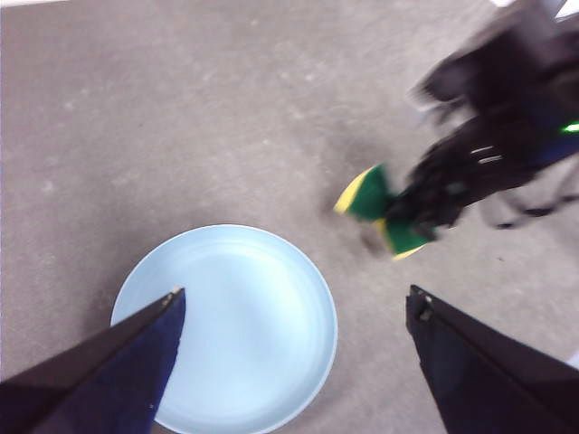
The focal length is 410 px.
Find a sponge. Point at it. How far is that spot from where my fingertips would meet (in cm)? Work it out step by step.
Where the fingertips would meet: pixel (296, 300), depth ≈ 13.3 cm
Sponge: pixel (366, 199), depth ≈ 46.3 cm
Forward = object depth − fingertip depth = 46.3 − 13.3 = 33.0 cm
Right of the fingertips ≈ 8.0 cm
Down from the fingertips ≈ -4.8 cm
Straight-line distance = √(forward² + right² + down²) = √(33.0² + 8.0² + (-4.8)²) = 34.3 cm
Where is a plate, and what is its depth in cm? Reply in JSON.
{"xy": [260, 334], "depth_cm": 39.1}
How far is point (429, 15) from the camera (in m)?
0.827
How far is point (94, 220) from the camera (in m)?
0.431
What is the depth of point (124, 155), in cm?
48.5
